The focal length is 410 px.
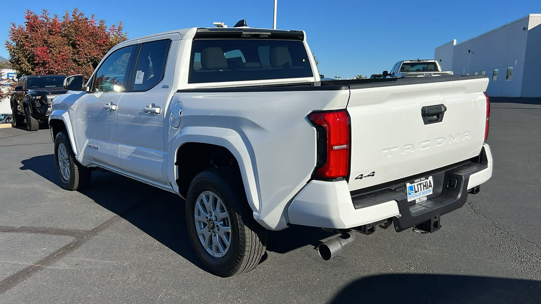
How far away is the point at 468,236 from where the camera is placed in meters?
4.02

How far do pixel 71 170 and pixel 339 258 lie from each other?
13.4ft

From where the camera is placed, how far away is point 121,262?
3.64m

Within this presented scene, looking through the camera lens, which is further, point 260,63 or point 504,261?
point 260,63

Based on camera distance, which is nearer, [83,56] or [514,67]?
[83,56]

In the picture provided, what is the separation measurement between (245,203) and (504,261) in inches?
89.9

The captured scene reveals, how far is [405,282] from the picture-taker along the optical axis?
316 cm

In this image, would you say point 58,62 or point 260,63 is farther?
point 58,62

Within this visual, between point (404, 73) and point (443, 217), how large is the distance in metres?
11.3

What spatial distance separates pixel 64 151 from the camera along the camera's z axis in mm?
5918

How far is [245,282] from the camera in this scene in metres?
3.24

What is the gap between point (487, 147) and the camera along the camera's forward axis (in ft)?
11.7

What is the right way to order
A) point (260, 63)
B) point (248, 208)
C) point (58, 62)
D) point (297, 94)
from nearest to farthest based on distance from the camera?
point (297, 94) → point (248, 208) → point (260, 63) → point (58, 62)

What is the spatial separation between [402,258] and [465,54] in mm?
46298

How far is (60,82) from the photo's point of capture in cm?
1471

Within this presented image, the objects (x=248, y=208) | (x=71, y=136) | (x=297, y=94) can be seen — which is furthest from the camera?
(x=71, y=136)

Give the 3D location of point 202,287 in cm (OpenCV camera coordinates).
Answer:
(-53, 106, 317)

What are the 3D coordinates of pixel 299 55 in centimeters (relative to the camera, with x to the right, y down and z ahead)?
(33, -113, 475)

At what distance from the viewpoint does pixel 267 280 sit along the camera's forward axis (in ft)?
10.7

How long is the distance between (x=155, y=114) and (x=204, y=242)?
4.19 feet

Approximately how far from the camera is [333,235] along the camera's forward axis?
4.16 metres

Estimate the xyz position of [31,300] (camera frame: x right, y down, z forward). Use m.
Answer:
(-1.78, 1.11, 3.04)

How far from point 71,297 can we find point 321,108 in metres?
2.34
